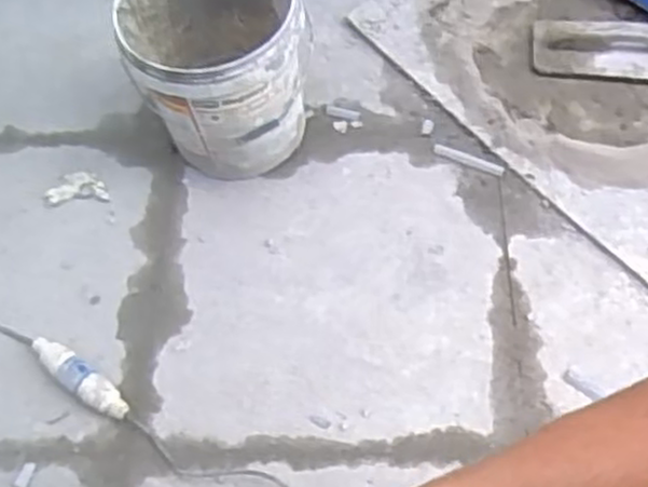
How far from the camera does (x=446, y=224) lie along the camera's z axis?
54.85 inches

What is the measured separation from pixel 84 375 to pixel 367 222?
0.516 meters

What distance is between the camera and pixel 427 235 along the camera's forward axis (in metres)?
1.384

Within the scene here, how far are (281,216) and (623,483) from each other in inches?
45.64

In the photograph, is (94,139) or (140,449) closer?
(140,449)

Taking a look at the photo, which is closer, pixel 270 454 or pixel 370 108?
pixel 270 454

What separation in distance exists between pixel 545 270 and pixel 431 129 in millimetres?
339

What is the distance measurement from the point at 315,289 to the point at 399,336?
0.156m

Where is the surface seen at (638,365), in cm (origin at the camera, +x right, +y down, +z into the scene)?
(49.1, 19.0, 125.8)

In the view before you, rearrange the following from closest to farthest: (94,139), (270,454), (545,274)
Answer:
(270,454), (545,274), (94,139)

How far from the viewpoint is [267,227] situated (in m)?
1.390

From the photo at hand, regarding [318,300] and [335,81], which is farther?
[335,81]

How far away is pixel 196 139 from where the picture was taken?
4.390 ft

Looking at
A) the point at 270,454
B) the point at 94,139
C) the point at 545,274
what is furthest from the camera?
the point at 94,139

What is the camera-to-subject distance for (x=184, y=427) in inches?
48.22

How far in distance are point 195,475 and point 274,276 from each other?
0.335 meters

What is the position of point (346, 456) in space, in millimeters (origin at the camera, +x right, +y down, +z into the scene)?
(33, 310, 1199)

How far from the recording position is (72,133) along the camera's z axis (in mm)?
1494

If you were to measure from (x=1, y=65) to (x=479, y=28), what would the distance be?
93.4 cm

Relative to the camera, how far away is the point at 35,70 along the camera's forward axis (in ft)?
5.120

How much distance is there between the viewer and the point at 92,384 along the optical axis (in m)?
1.223

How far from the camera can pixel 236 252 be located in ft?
4.505

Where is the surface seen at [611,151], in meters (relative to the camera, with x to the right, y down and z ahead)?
(0.508, -0.162, 1.408)
